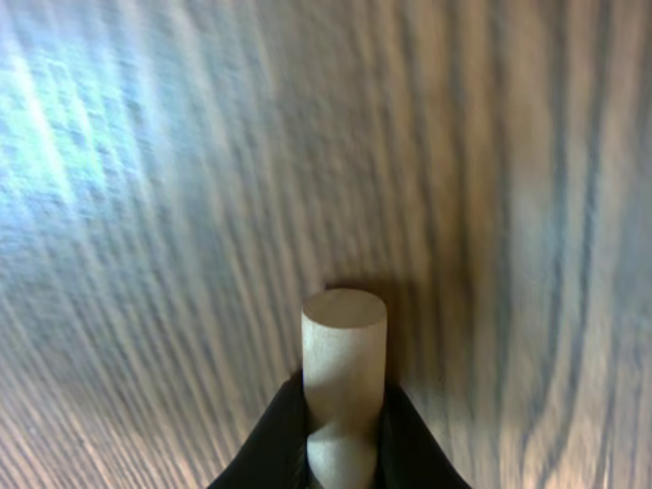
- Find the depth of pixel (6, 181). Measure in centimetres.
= 8.1
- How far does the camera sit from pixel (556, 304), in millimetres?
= 83
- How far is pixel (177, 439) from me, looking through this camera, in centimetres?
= 10.6
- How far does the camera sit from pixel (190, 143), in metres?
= 0.075
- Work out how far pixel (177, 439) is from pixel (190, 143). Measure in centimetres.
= 7.2
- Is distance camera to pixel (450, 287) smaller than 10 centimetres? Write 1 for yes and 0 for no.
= 1
